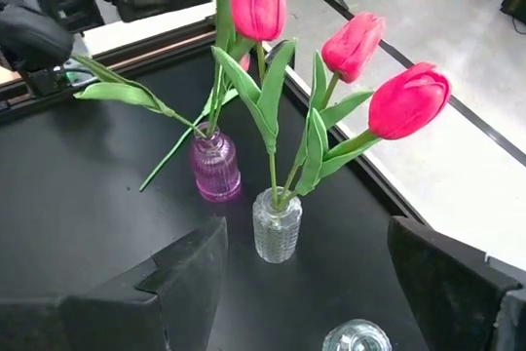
Query: Left or right: which way must the jaws travel to line up with the red tulip at (410, 98)? Reply in plain English.
Result: In the photo, the red tulip at (410, 98) is found to the right of the gripper.
Query: Left or right: which way must the jaws travel to line up with the purple vase at (213, 150)? Reply in plain English.
Result: In the photo, the purple vase at (213, 150) is found to the left of the gripper.
Query: Left or right: which way must the jaws travel to line up with the thin green stem at (336, 74)? Reply in plain English.
Result: In the photo, the thin green stem at (336, 74) is found to the right of the gripper.
Query: wrist view, how much up or down to line the jaws with the thin green stem at (336, 74)? Reply in plain English.
Result: The vertical component of the thin green stem at (336, 74)'s offset from the gripper axis, in the wrist image, is 4.4 cm up.
Query: What's the camera depth reading for the purple vase at (213, 150)? Reply in plain English.
Result: The depth of the purple vase at (213, 150) is 39.4 cm.
